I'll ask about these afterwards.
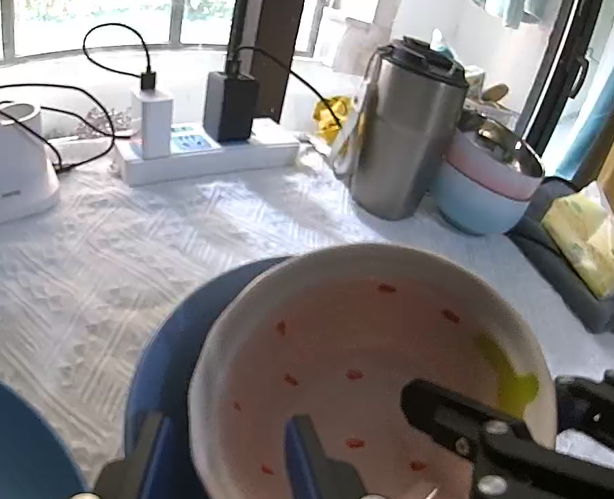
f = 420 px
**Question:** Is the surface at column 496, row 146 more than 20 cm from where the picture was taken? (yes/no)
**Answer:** yes

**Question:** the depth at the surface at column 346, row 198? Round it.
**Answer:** 42 cm

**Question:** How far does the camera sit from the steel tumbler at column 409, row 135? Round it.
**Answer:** 36 cm

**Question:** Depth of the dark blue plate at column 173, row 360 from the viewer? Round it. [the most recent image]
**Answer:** 14 cm

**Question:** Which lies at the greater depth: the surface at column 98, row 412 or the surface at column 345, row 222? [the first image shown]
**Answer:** the surface at column 345, row 222

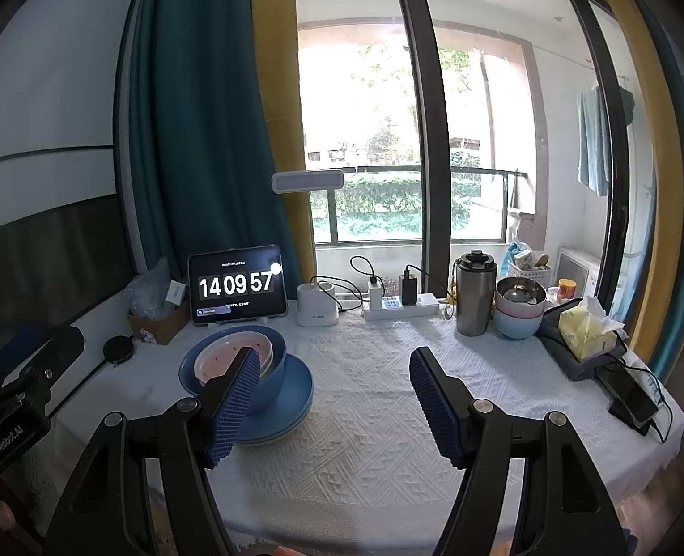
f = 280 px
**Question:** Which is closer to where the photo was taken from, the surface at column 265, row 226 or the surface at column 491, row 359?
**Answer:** the surface at column 491, row 359

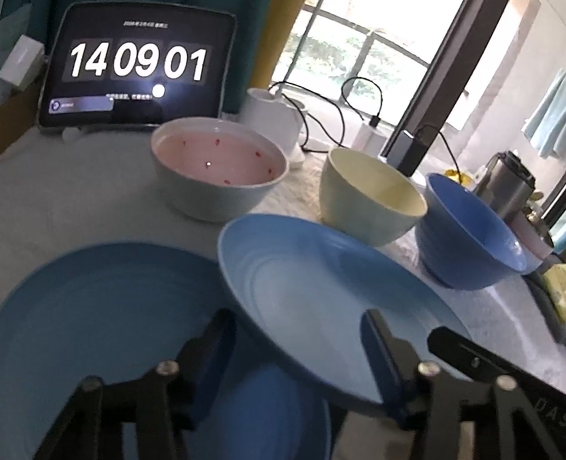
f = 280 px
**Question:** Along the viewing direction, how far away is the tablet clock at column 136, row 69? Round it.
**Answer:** 26 cm

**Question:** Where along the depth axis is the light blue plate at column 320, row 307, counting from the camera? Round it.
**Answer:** 18 cm

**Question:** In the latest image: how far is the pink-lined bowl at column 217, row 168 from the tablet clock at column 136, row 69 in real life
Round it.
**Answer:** 18 cm

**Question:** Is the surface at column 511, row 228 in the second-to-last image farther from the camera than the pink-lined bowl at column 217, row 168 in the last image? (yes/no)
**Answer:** yes

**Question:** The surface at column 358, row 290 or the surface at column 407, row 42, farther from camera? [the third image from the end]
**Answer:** the surface at column 407, row 42

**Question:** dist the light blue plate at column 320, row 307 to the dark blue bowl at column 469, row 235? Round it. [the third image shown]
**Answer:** 15 cm

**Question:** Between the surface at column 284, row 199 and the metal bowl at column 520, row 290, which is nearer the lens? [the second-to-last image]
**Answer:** the metal bowl at column 520, row 290

